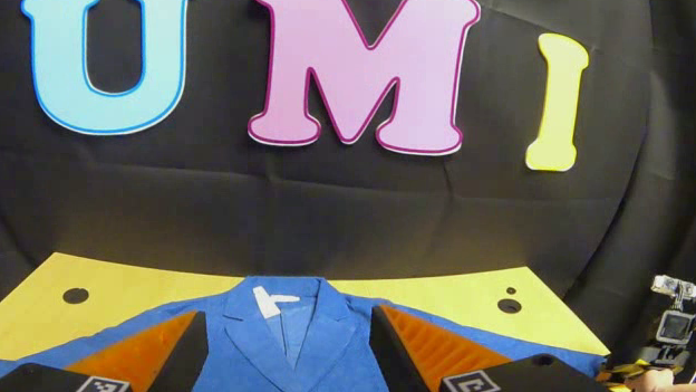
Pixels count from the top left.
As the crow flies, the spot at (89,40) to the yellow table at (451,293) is 876mm.
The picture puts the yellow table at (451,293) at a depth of 703mm.
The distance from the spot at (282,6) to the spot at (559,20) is 536mm.
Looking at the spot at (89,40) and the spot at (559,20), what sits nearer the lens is the spot at (89,40).
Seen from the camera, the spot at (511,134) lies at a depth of 635mm.
